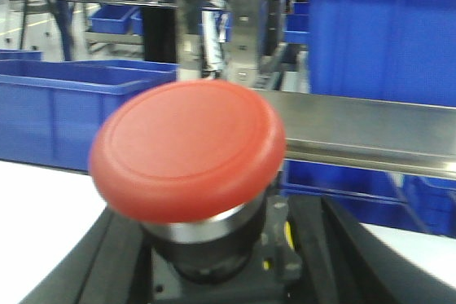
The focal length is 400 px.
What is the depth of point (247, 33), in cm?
66.1
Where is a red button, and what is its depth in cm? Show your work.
Location: (190, 150)
Opposite edges: (96, 188), (276, 114)
Size in pixels = √((276 − 96)² + (188 − 114)²) = 195 px
True size ≈ 3.8 cm
Depth = focal length × true size ÷ size in pixels = 400 × 3.8 ÷ 195 = 7.8 cm
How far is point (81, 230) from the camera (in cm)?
54.9
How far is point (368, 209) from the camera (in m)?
1.11
